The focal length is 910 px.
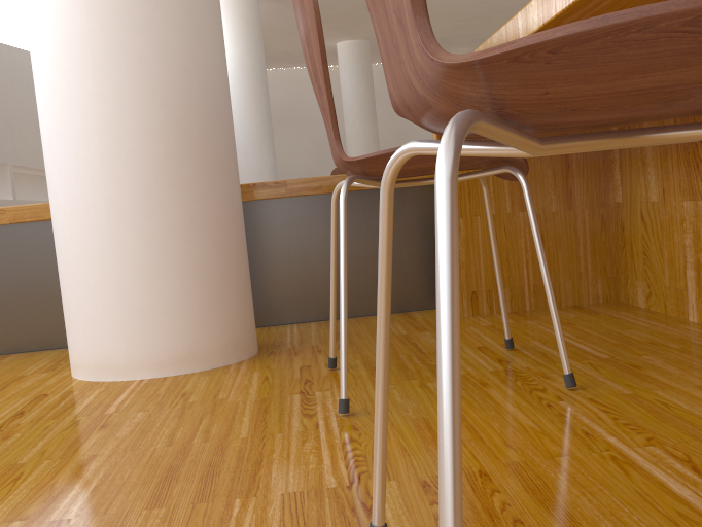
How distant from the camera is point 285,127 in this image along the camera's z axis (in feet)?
43.9

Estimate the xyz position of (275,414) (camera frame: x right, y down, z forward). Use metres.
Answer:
(-0.12, 0.24, 1.47)

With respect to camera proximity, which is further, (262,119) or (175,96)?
(262,119)

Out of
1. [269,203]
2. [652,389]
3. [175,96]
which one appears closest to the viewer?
[652,389]

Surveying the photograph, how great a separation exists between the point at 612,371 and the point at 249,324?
0.87 meters

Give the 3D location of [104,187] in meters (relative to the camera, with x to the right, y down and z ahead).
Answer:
(-0.51, -0.16, 1.91)

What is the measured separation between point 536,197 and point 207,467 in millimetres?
1444

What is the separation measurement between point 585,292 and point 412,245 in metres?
0.51

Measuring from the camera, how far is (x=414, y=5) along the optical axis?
0.53 m

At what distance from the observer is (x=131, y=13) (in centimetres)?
189

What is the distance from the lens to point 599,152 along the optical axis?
2.39 meters

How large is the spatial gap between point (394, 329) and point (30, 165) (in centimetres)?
571

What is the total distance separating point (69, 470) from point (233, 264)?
0.84m

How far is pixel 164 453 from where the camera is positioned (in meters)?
1.29

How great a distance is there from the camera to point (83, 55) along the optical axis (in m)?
1.89

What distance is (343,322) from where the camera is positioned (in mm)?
1418

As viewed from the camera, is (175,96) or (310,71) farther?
(175,96)

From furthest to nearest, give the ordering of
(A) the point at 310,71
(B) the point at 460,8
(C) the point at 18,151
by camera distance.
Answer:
(B) the point at 460,8, (C) the point at 18,151, (A) the point at 310,71

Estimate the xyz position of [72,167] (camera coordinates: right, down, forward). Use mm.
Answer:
(-584, -201, 1929)

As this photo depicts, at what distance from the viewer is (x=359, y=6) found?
10.1 meters

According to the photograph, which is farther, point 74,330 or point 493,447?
point 74,330

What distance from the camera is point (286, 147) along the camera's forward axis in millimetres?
13400

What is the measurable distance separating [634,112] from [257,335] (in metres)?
1.97
